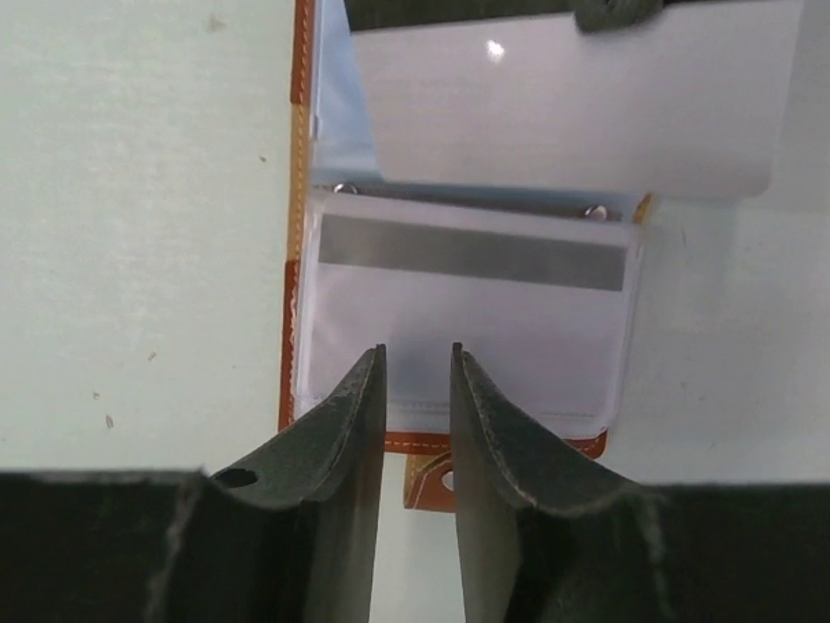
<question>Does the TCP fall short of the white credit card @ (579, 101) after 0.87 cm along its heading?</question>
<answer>Yep.</answer>
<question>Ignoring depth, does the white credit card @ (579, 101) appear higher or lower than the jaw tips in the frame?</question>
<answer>Higher.</answer>
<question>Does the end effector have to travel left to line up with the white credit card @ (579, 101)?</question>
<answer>Nope.</answer>
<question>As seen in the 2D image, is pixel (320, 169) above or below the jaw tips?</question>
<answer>Above.</answer>
